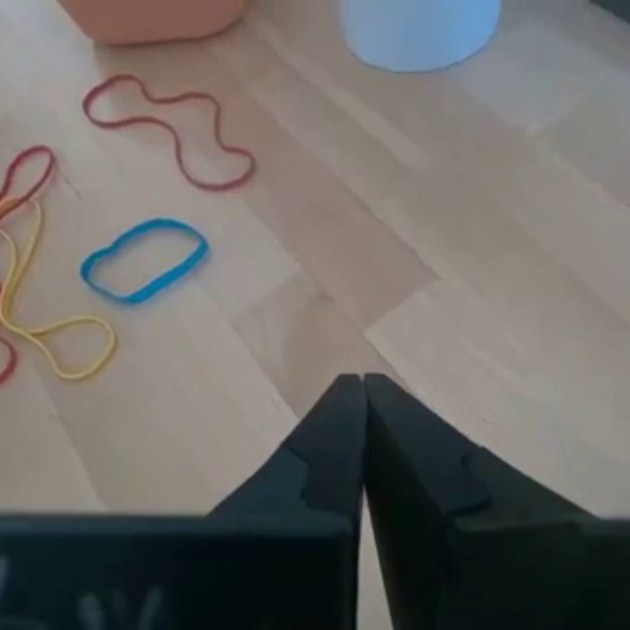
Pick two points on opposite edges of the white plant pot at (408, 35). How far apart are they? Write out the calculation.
Actual span ≈ 8.5 cm
Edge pixels: (345, 35), (490, 35)
Span in the image = 490 - 345 = 145 px
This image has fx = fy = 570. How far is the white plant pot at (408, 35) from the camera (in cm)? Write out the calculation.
Depth = focal length · actual span / span in the image = 570 · 8.5 / 145 = 33.4 cm
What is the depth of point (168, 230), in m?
0.316
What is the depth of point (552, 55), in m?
0.327
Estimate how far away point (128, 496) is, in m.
0.252
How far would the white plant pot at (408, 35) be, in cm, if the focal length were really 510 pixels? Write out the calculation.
Depth = focal length · actual span / span in the image = 510 · 8.5 / 145 = 29.9 cm
